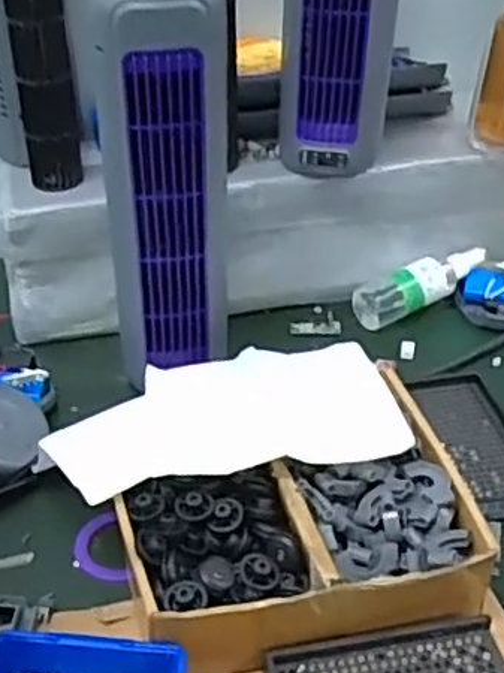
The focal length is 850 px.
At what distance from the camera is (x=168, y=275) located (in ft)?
2.01

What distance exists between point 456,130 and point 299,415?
1.235 feet

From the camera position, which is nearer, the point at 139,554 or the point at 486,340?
the point at 139,554

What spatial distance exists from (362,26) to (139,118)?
0.20 metres

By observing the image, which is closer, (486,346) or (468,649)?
(468,649)

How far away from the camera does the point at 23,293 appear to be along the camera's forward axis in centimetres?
70.2

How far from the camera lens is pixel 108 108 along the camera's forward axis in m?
0.54

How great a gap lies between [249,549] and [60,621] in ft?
0.41

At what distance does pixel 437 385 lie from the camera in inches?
26.62

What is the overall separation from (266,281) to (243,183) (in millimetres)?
98

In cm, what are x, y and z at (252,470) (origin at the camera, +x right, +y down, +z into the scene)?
(0.0, 8.3, 51.9)

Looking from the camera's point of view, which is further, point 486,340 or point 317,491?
point 486,340

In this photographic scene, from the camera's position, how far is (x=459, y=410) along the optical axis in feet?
2.13

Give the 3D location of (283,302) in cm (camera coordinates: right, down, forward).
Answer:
(2.8, -2.9, 78.1)

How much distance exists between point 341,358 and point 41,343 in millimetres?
279

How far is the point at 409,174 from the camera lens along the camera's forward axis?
75.2cm

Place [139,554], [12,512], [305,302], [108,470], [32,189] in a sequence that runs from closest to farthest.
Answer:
[139,554] < [108,470] < [12,512] < [32,189] < [305,302]

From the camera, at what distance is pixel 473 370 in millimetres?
694

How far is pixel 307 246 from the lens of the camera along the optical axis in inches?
30.13

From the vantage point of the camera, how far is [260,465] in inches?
20.32

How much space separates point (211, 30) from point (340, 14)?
0.522 ft

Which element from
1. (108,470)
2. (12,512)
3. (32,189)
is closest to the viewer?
(108,470)

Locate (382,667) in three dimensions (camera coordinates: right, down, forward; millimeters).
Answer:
(73, 187, 470)
